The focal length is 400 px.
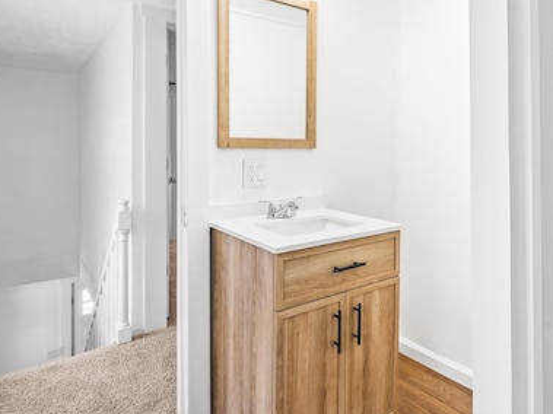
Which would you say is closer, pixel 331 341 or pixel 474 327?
pixel 474 327

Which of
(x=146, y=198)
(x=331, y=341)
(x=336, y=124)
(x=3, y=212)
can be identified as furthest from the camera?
(x=3, y=212)

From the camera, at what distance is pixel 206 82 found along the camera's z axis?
5.85 feet

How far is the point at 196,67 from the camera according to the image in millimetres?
1752

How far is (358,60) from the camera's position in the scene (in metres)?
2.31

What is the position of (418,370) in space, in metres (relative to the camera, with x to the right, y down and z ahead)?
(0.85, 0.97, 2.40)

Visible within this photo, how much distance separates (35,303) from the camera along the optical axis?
19.9 ft

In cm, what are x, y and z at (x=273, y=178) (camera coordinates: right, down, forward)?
(-1, -15, 204)

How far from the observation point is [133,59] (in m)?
2.87

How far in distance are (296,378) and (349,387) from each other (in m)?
0.29

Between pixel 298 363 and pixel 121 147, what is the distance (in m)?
2.40

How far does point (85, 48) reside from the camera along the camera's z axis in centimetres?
419

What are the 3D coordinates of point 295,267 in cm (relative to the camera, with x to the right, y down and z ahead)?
(7, 22, 148)

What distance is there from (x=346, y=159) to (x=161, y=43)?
1.67 metres

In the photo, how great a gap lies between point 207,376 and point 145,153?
1668 millimetres

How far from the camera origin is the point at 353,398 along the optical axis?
1689 millimetres

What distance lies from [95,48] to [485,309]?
14.6ft

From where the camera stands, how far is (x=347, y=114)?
2301mm

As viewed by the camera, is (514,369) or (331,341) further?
(331,341)

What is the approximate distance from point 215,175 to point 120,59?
6.50ft

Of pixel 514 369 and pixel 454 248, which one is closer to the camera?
pixel 514 369

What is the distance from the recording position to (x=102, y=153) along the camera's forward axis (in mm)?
4021

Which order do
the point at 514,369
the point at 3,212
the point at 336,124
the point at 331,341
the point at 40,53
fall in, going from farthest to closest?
the point at 3,212 → the point at 40,53 → the point at 336,124 → the point at 331,341 → the point at 514,369
